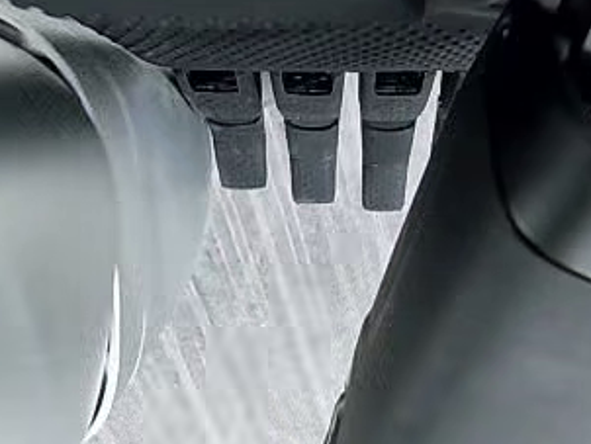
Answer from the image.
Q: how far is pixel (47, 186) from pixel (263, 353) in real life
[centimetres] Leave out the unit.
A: 71.4
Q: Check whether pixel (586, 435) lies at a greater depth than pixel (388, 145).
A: No
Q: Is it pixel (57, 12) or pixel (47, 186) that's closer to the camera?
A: pixel (57, 12)
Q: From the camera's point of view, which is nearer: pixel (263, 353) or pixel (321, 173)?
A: pixel (321, 173)
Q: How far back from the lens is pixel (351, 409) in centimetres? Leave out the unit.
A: 7.9
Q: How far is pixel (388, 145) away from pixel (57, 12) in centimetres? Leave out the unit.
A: 11.1
